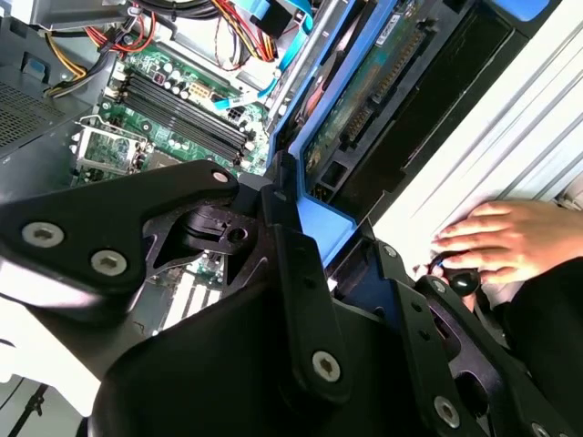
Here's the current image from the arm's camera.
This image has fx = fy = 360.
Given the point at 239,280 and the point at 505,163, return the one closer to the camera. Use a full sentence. In the comparison between the point at 239,280 and the point at 505,163, the closer to the camera is the point at 239,280.
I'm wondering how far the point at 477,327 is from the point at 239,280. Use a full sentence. The point at 477,327 lies at a distance from the point at 239,280 of about 0.074 meters.
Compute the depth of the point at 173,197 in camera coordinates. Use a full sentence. Measured from the camera, the point at 173,197 is 0.091 meters away.
